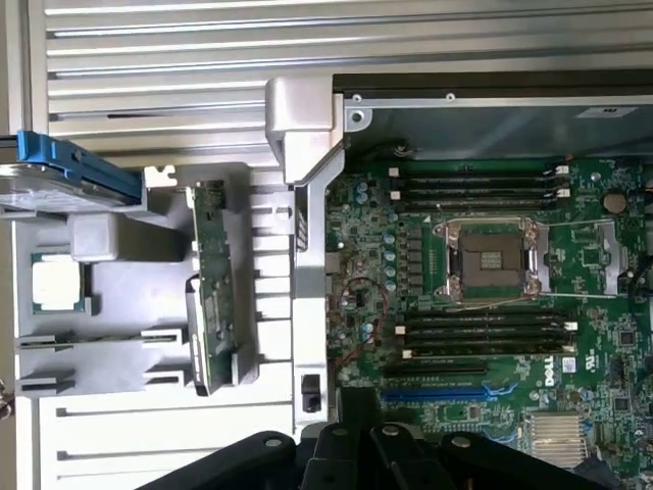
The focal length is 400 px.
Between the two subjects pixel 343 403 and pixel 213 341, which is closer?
pixel 343 403

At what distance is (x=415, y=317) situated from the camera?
13.99 inches

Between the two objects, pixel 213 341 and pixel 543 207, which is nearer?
pixel 213 341

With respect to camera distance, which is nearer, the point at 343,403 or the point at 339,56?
the point at 343,403

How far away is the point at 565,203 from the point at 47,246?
47.0cm

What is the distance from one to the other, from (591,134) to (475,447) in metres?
0.281

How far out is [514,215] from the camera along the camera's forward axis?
14.20 inches

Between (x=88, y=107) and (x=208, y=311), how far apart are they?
0.806ft

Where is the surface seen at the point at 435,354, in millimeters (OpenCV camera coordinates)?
(95, 91, 349)

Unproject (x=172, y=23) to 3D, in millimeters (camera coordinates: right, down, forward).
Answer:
(-147, -218, 384)

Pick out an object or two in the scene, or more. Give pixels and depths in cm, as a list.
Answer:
- gpu [213,296]: 31.2 cm
- slatted tabletop [154,83]: 38.2 cm
- cpu [56,284]: 35.2 cm
- drive [52,183]: 25.2 cm
- grey holder [113,240]: 23.3 cm

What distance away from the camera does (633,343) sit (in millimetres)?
356

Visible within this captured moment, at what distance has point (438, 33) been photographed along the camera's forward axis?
0.389 metres

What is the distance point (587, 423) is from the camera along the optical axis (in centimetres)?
35.4

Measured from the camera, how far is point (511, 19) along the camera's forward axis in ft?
1.289

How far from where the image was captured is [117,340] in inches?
13.62

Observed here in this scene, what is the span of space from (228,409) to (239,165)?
230 mm

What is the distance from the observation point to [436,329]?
35.5cm
